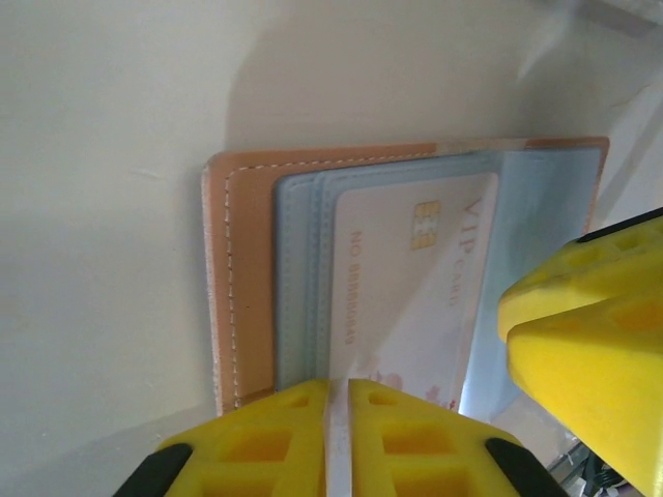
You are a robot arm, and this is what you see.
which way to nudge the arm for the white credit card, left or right right
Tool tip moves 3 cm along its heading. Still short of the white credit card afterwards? No
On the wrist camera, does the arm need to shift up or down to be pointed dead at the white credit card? up
